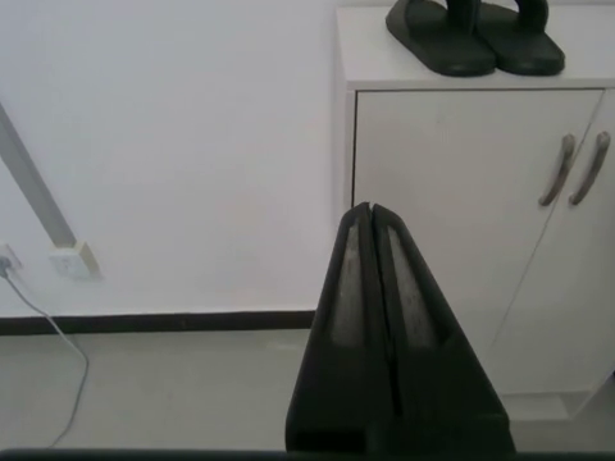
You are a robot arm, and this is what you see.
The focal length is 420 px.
> Camera-to-spot at (x=447, y=241) range (inches)? Round it.
22 inches
> camera distance: the spot at (x=62, y=409) less than the spot at (x=518, y=67)? True or false?
false
> Could you estimate how far the spot at (x=294, y=357) is from the camera (inches)? Round it.
41 inches
> distance from camera to the spot at (x=460, y=183) (inches)? Round it.
19 inches
> Depth of the spot at (x=286, y=28) from the viewer (inches)? Round it.
26 inches
> For this image, determine the depth of the spot at (x=560, y=92). Measure in inches. Round it.
17 inches
